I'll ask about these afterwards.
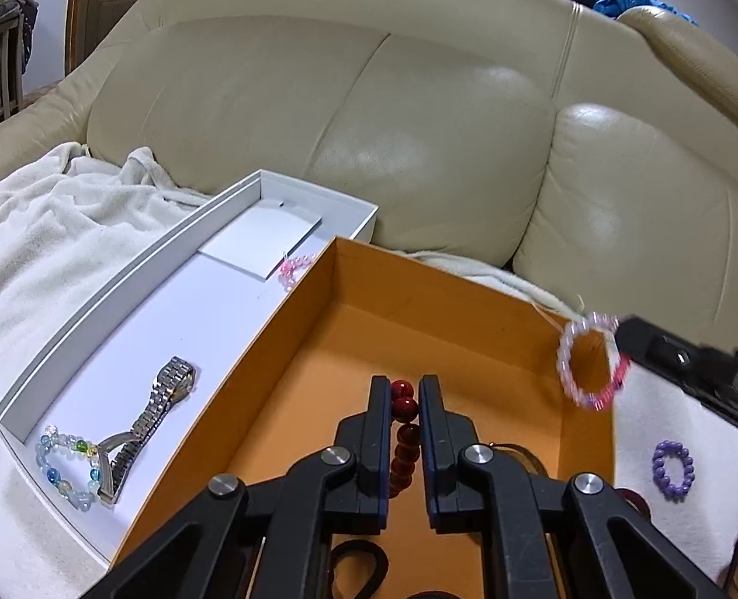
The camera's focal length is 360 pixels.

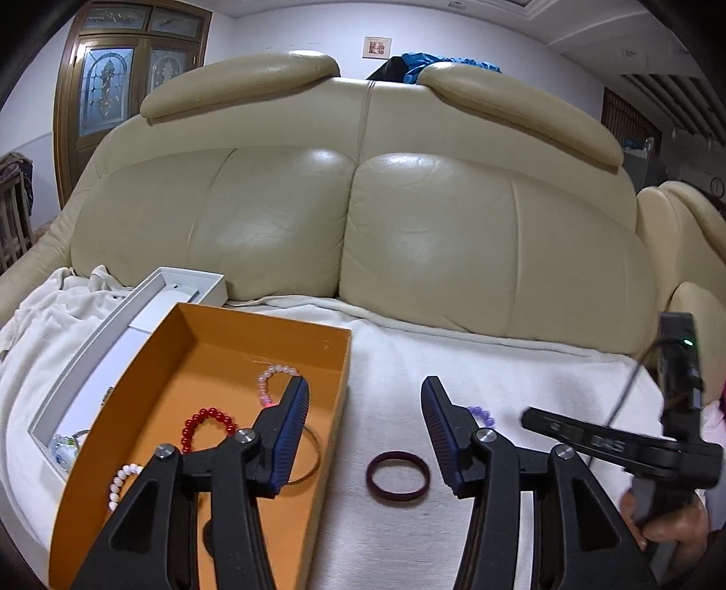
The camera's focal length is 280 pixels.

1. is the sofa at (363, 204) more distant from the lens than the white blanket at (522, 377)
yes
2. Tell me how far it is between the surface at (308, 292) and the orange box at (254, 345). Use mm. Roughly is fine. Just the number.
147
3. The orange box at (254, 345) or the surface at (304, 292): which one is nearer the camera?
orange box at (254, 345)
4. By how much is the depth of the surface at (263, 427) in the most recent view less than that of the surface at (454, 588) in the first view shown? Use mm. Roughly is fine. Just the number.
53
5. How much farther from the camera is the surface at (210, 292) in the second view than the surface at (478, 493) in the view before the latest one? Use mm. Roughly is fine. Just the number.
259
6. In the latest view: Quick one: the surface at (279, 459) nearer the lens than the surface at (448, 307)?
yes
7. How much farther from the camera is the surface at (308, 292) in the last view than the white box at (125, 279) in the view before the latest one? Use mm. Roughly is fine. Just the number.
186
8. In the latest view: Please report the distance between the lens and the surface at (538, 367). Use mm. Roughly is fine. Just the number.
326
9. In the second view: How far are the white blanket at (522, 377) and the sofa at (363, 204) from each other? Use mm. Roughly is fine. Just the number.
329
